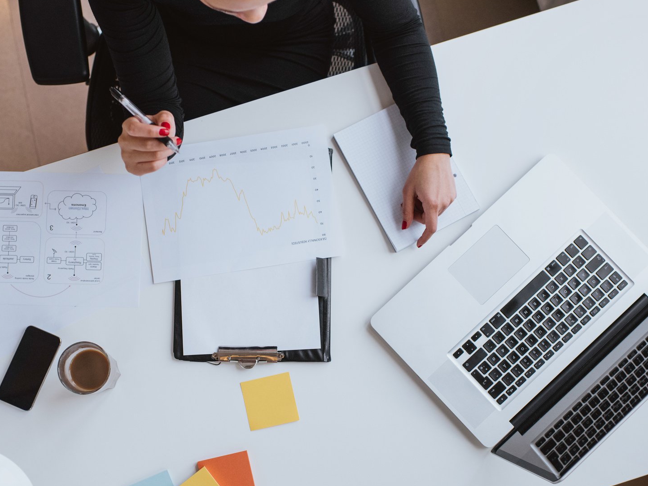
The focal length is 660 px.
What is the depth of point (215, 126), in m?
1.043
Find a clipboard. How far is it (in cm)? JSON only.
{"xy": [265, 352], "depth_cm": 99.9}
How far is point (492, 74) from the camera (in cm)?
103.3
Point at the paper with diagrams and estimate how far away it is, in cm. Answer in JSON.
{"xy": [241, 206], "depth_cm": 102.5}
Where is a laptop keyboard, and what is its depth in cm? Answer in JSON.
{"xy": [540, 319], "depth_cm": 98.5}
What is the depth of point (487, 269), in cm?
100.1
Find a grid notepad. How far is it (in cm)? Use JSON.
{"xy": [391, 172], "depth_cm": 104.3}
